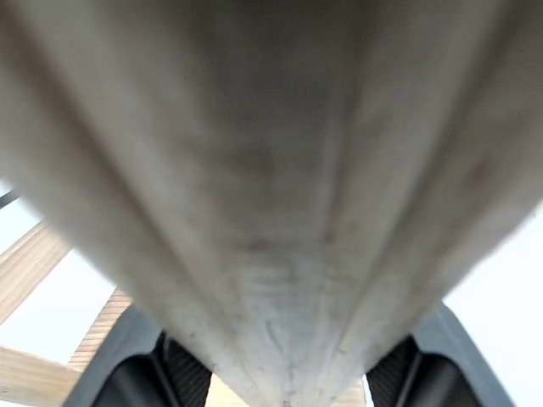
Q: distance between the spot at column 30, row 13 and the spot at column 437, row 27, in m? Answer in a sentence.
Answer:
Taking depth into account, the spot at column 30, row 13 and the spot at column 437, row 27 are 0.052 m apart.
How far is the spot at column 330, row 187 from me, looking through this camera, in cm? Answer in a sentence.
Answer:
The spot at column 330, row 187 lies at roughly 4.1 cm from the camera.
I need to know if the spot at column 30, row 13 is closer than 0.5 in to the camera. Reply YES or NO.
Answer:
NO
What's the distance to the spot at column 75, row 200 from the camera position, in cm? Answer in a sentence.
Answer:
From where the picture was taken, the spot at column 75, row 200 is about 4.3 cm away.
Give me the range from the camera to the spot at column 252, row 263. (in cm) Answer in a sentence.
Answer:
Measured from the camera, the spot at column 252, row 263 is 4.7 cm away.
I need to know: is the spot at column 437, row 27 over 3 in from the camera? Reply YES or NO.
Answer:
NO
